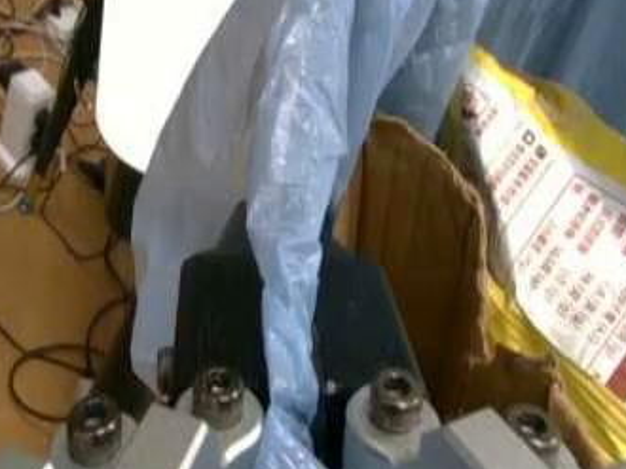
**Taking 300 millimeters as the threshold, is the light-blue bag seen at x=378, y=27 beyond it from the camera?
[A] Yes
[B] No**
[B] No

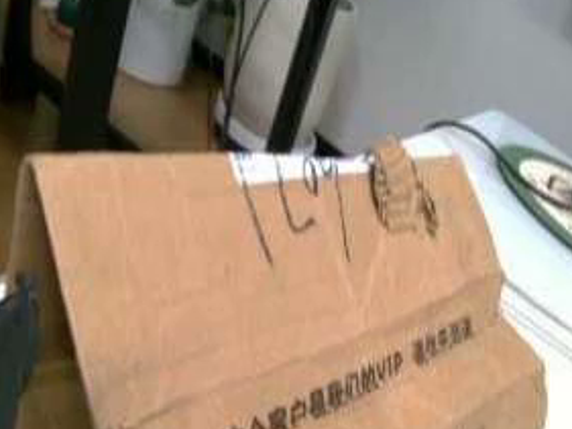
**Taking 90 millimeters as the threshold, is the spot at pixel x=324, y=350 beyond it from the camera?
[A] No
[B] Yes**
[B] Yes

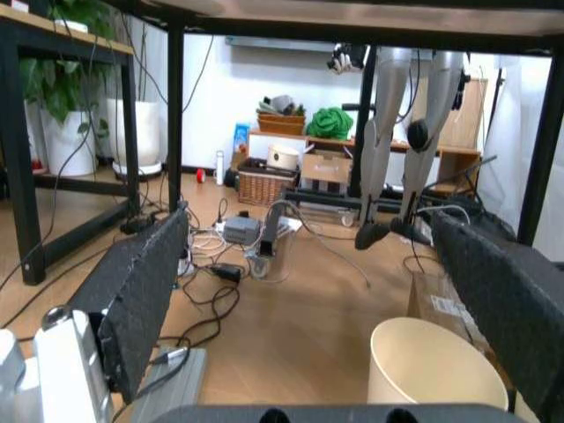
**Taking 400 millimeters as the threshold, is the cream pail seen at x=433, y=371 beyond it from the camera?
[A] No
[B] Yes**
[B] Yes

